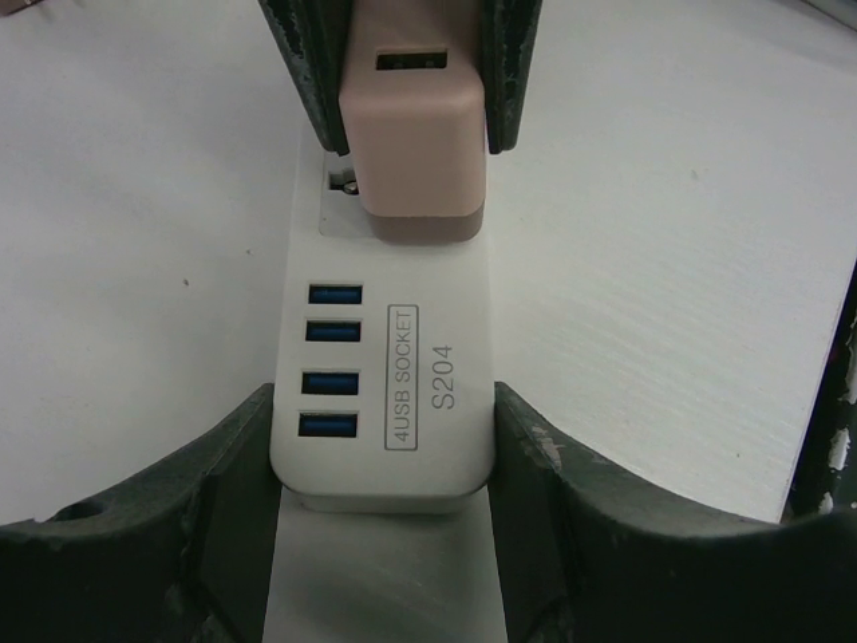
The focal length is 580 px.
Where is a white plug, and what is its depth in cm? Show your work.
Position in the image: (383, 448)
Endpoints: (283, 316), (489, 332)
Apparent size = √((489 − 283)² + (332 − 316)²) = 207 px
Actual size ≈ 4.7 cm
Distance = focal length × actual size ÷ apparent size = 580 × 4.7 ÷ 207 = 13.2 cm
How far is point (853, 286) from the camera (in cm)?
16.9
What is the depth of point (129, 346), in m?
0.165
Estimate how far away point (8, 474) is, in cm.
15.2
